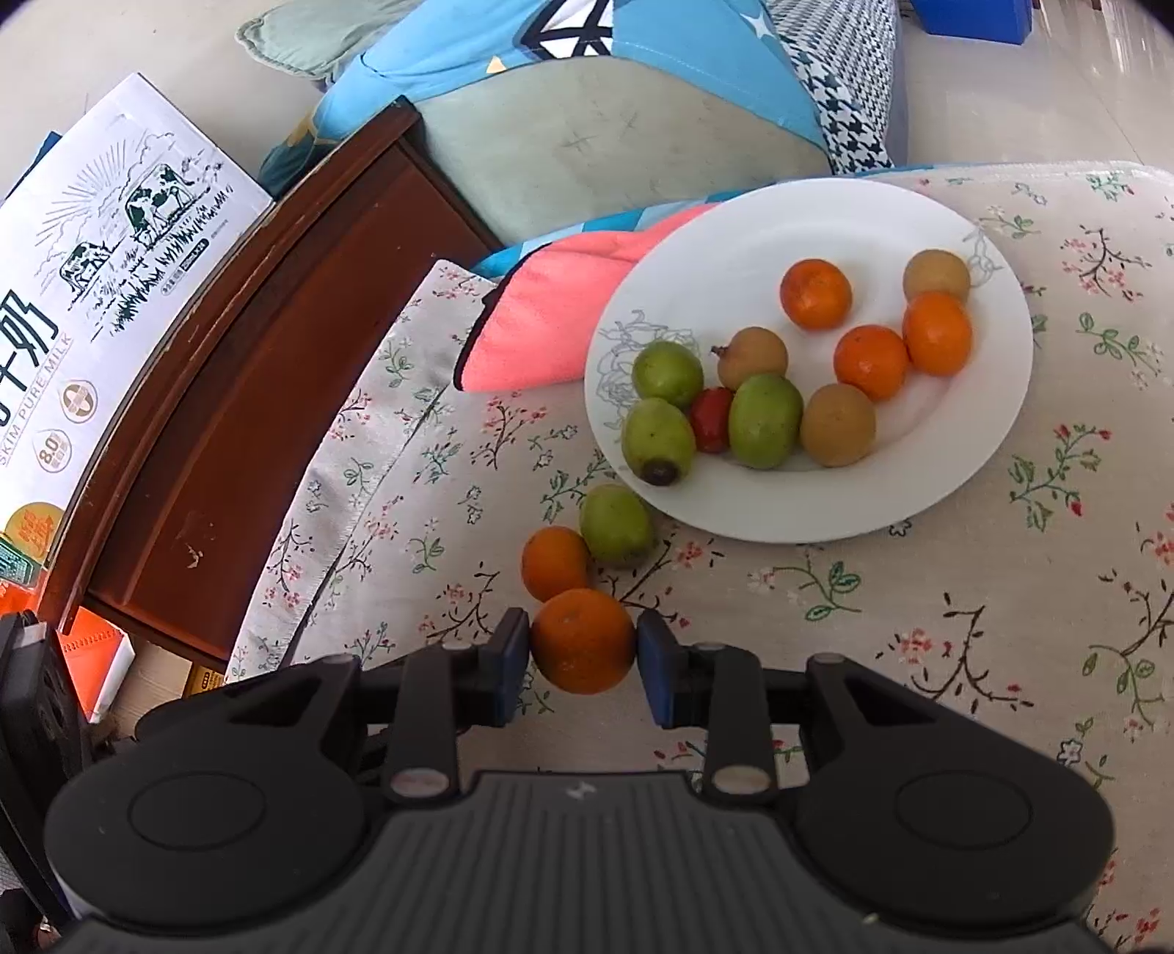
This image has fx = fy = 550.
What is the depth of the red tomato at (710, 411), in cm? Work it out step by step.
Actual span: about 2.6 cm
Opposite edges: (707, 452), (712, 388)
Span in the image = sqrt((712 - 707)^2 + (452 - 388)^2) = 64 px
Depth = focal length * actual span / span in the image = 550 * 2.6 / 64 = 22.3 cm
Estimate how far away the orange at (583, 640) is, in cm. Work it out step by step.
Actual span: about 2.7 cm
Opposite edges: (583, 588), (583, 693)
Span in the image = 693 - 588 = 105 px
Depth = focal length * actual span / span in the image = 550 * 2.7 / 105 = 14.1 cm
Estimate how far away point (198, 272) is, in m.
0.323
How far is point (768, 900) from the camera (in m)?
0.038
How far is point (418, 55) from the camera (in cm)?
31.7
